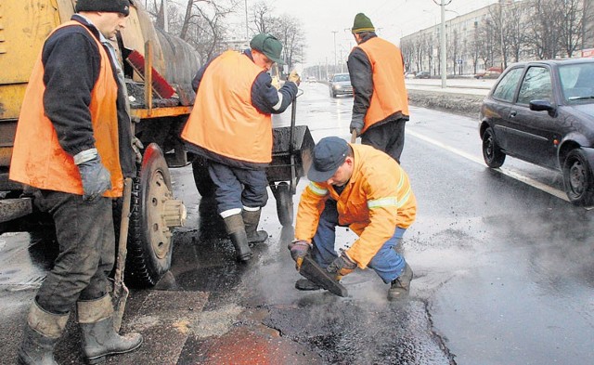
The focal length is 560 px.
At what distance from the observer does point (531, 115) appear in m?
6.70

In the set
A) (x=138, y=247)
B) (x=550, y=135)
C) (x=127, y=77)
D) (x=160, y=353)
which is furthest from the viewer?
(x=550, y=135)

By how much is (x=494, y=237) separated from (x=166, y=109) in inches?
115

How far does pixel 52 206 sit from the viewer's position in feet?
8.87

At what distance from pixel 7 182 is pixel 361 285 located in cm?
235

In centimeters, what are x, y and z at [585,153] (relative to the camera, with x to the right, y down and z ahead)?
(286, -29, 557)

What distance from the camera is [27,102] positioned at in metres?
2.64

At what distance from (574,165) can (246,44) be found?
1790 inches

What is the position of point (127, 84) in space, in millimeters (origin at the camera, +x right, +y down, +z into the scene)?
(-1202, -698, 3988)

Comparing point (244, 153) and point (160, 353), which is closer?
point (160, 353)

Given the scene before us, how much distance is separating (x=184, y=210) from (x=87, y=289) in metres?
1.39

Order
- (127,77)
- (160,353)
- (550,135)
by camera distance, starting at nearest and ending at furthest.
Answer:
(160,353)
(127,77)
(550,135)

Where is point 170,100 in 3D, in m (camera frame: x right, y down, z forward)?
(-0.98, -0.63, 4.35)

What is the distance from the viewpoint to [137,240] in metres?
3.63

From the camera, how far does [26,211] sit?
3180 millimetres

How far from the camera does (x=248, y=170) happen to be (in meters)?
4.62

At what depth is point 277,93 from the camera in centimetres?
450

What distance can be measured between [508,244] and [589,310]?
1.30 metres

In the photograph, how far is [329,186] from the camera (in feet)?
11.7

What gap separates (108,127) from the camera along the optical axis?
9.40ft

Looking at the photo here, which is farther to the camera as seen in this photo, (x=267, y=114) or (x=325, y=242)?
(x=267, y=114)

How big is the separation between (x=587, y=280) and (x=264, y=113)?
8.72ft

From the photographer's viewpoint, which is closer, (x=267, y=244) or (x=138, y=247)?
(x=138, y=247)
